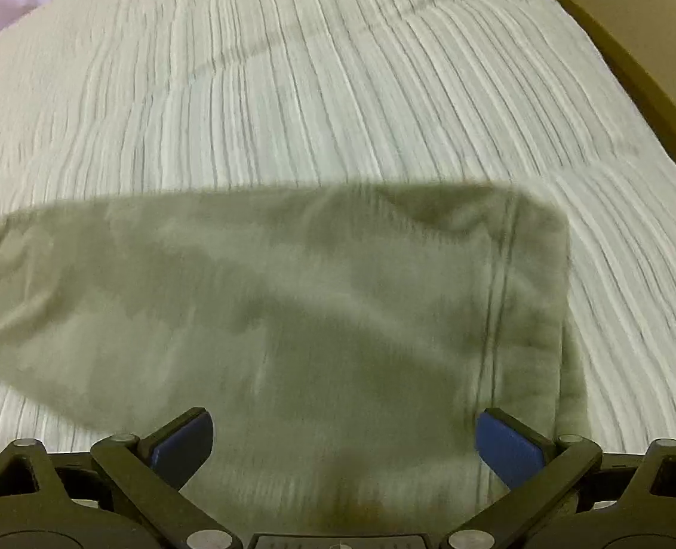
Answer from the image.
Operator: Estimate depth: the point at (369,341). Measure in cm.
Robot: About 23.6 centimeters from the camera.
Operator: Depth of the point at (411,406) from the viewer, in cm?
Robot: Somewhere near 21.7 centimeters.
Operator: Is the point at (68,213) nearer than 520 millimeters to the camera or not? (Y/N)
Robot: Y
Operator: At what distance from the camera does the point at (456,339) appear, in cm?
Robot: Looks like 22.5 centimeters.
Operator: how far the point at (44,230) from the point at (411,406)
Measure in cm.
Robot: approx 34.8 centimeters
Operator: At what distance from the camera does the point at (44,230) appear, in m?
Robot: Looks like 0.341 meters.
